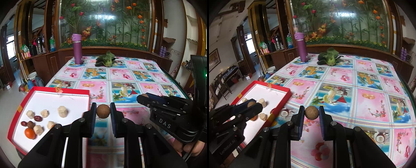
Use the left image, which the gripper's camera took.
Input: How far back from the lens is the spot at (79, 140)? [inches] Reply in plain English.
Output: In camera coordinates, the spot at (79, 140) has a depth of 1.9 inches.
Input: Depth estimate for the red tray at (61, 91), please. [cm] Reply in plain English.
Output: The red tray at (61, 91) is at a depth of 25.9 centimetres.
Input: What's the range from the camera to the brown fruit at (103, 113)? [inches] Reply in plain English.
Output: Along the camera's viewing axis, the brown fruit at (103, 113) is 4.1 inches out.
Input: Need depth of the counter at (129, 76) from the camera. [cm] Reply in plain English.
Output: From the viewpoint of this photo, the counter at (129, 76) is 41.9 centimetres away.
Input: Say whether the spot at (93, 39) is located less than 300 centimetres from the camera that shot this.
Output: Yes
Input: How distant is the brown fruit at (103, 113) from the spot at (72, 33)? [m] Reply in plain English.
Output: The direct distance between the spot at (72, 33) and the brown fruit at (103, 113) works out to 1.482 metres.
